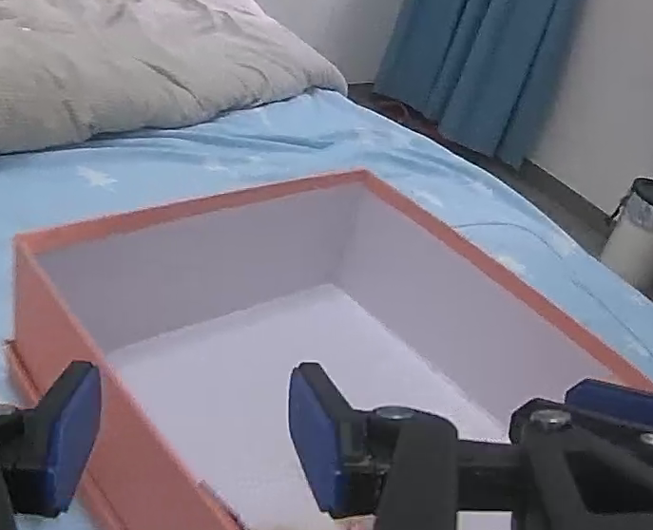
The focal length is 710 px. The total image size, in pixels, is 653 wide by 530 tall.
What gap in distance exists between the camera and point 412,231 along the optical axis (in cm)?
57.3

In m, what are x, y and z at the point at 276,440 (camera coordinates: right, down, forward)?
(-0.033, 0.122, 0.485)

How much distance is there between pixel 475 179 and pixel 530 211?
0.088 meters

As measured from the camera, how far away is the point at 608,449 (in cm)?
9.6

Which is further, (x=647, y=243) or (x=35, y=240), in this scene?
(x=647, y=243)

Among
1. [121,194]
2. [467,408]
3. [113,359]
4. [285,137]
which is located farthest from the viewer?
[285,137]

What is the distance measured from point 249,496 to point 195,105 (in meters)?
0.517

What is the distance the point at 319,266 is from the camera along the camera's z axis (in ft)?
2.051

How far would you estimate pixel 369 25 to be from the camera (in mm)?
2399

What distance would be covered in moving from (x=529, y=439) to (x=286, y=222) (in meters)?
0.470

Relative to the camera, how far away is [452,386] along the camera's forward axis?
0.575 m

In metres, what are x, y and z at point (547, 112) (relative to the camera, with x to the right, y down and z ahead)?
(0.791, -0.518, 2.394)

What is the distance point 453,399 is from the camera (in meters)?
0.563

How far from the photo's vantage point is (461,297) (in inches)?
21.68

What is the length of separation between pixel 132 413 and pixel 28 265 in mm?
125

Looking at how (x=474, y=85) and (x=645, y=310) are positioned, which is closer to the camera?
(x=645, y=310)

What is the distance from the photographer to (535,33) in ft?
7.199

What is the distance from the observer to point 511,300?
1.691 ft

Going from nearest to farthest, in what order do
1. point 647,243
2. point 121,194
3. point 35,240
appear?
1. point 35,240
2. point 121,194
3. point 647,243

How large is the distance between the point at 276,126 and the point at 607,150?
1.739 m

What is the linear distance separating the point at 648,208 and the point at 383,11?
1.135 m

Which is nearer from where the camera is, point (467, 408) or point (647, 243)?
point (467, 408)

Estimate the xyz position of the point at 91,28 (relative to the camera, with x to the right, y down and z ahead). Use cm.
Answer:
(-30.1, -30.9, 85.7)
